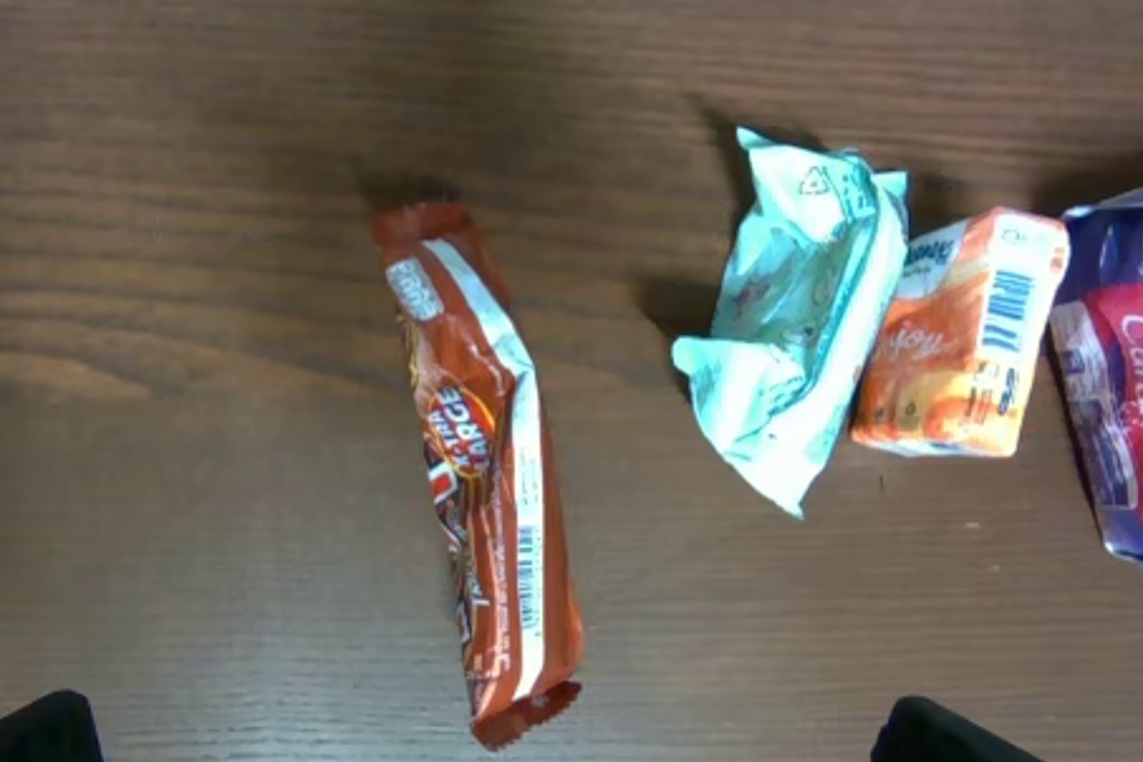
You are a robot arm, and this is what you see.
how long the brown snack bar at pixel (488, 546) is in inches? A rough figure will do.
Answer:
7
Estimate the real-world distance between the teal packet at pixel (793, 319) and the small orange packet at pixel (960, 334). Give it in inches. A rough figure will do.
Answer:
2
